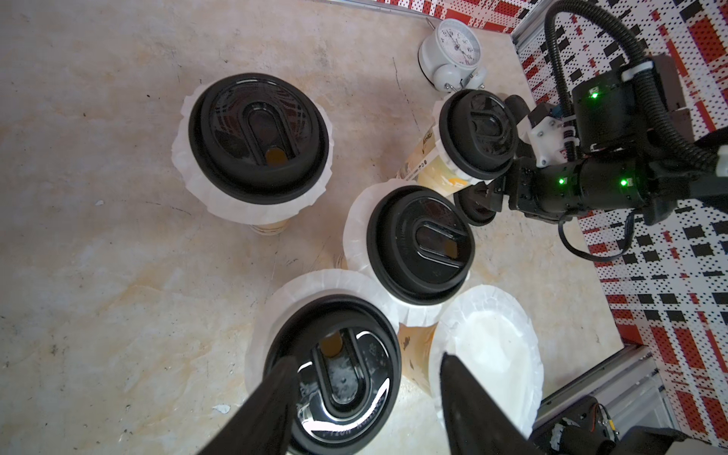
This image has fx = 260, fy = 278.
which way in the cam pic up or down so the jaws face the black lid @ (259, 136)

up

how much to nudge the hand left or right for the black lid @ (259, 136)
Report lengths in centimetres.

7 left

In gripper-forward terms, how far away is the black lid @ (259, 136) from the tips, in centimetres?

11

